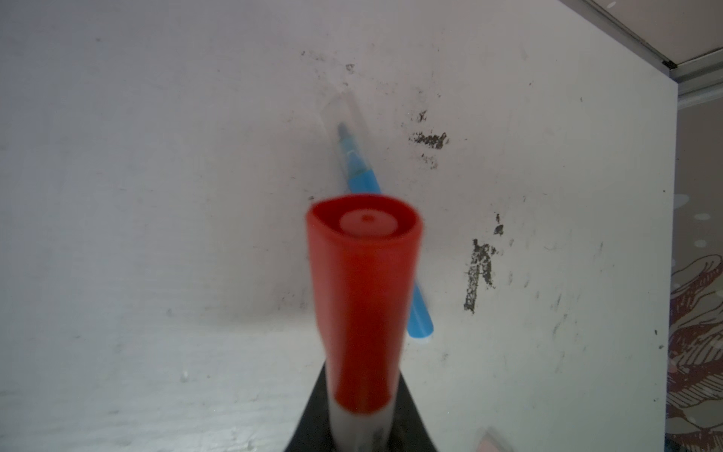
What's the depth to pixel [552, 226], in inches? Approximately 8.2 inches.
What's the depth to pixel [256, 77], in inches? Approximately 4.9 inches.
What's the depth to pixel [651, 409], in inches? Approximately 10.3 inches.
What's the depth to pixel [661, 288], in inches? Approximately 10.8 inches.
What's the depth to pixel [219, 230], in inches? Approximately 4.7 inches.
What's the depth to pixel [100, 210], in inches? Approximately 4.0 inches.
